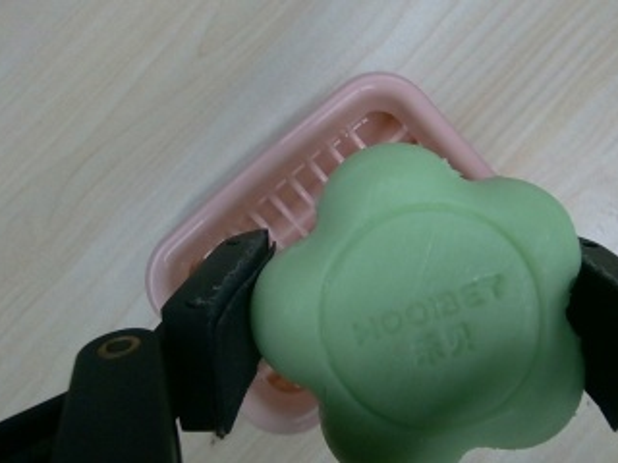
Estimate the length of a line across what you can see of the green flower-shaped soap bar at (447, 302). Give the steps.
True size ≈ 5.7 cm
Endpoints: (253, 302), (566, 302)
Apparent size = 566 − 253 = 313 px
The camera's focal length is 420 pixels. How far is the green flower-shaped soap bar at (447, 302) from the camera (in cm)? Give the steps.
Depth = focal length × true size / apparent size = 420 × 5.7 / 313 = 7.6 cm
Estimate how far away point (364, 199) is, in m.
0.073
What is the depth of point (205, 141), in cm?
18.0
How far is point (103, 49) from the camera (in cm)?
18.1
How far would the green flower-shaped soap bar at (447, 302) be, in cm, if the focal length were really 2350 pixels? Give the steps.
Depth = focal length × true size / apparent size = 2350 × 5.7 / 313 = 42.8 cm
